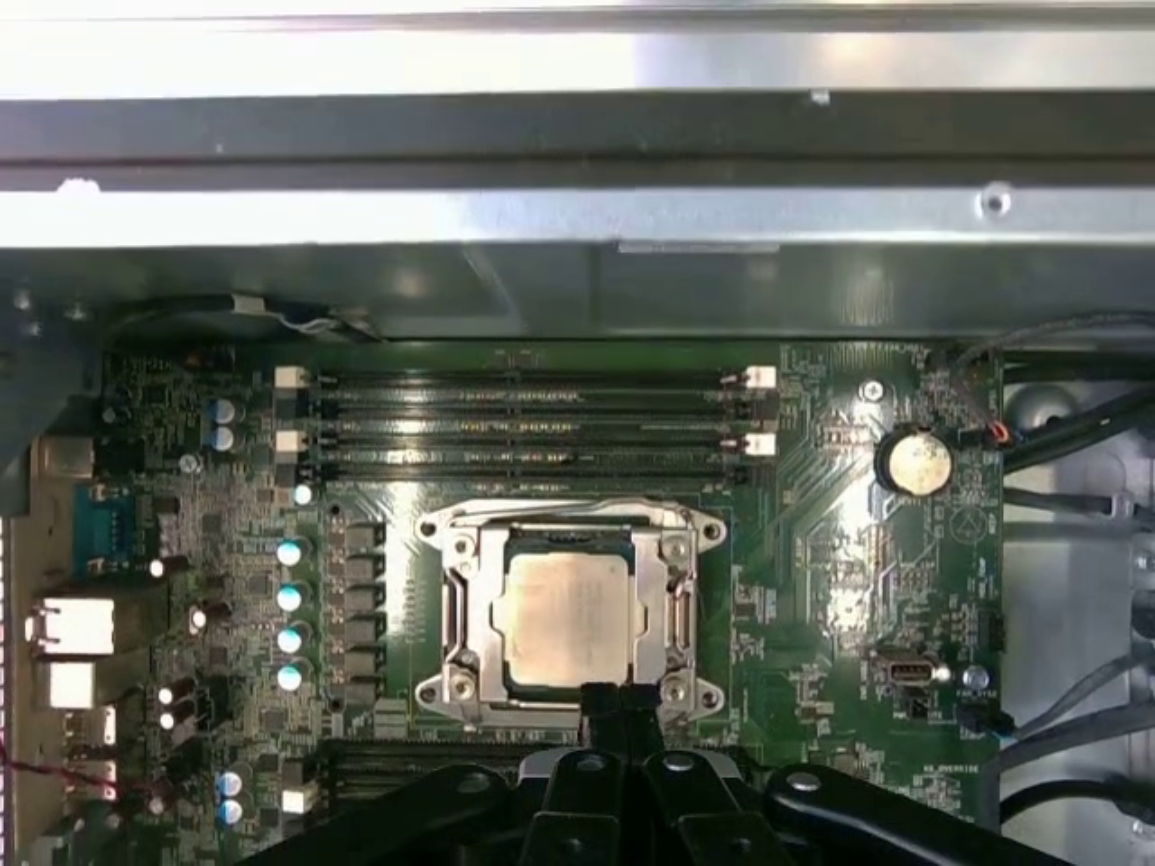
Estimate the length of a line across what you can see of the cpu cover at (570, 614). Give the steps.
True span ≈ 8.3 cm
Edge pixels: (441, 614), (695, 614)
Span in the image = 695 - 441 = 254 px
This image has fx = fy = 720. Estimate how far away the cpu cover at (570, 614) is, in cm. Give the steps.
Distance from the camera = focal length · true span / span in the image = 720 · 8.3 / 254 = 23.5 cm
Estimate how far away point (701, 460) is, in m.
0.23
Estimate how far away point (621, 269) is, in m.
0.15
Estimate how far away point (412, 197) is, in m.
0.09
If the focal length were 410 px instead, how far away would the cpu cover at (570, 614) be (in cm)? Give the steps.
Distance from the camera = focal length · true span / span in the image = 410 · 8.3 / 254 = 13.4 cm
